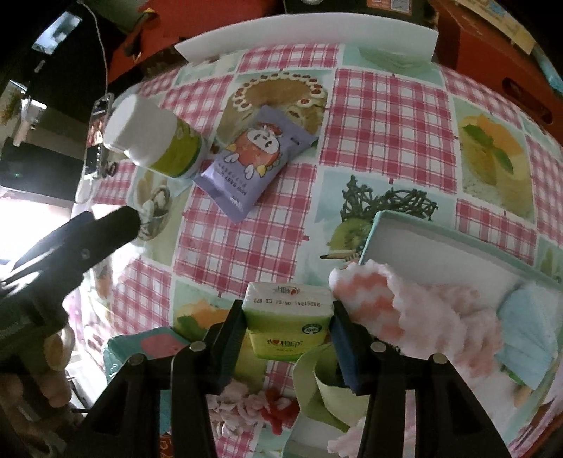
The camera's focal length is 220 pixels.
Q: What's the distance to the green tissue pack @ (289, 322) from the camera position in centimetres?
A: 10.4 centimeters
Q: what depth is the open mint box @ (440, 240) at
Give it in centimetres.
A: 13.1 centimeters
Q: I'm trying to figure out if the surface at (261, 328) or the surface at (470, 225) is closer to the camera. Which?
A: the surface at (261, 328)
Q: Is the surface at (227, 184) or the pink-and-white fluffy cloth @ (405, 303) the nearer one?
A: the pink-and-white fluffy cloth @ (405, 303)
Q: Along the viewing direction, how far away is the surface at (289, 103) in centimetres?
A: 17.8 centimeters
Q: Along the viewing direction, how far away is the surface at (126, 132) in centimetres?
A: 10.9 centimeters
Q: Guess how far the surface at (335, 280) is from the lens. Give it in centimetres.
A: 12.2 centimeters
